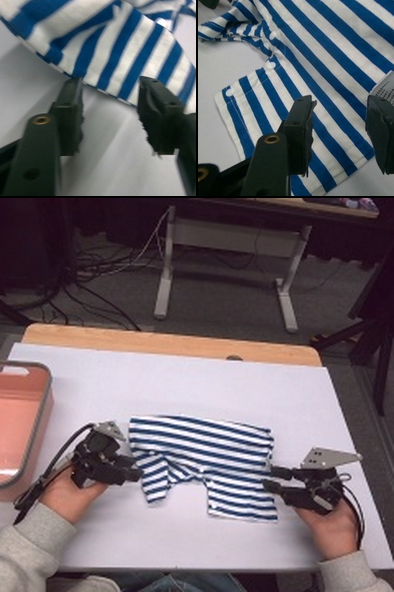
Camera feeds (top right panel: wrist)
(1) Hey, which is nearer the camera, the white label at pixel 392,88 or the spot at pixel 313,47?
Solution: the white label at pixel 392,88
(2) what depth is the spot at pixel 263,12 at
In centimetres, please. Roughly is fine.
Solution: approx. 21 cm
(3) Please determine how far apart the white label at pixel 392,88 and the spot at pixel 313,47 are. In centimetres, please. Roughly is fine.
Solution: approx. 8 cm
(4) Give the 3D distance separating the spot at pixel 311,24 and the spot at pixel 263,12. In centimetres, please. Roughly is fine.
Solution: approx. 7 cm
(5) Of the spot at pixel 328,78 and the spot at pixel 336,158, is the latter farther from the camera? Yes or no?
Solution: no
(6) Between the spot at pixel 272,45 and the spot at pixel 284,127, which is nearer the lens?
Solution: the spot at pixel 284,127
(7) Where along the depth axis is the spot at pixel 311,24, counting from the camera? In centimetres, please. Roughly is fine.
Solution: approx. 17 cm
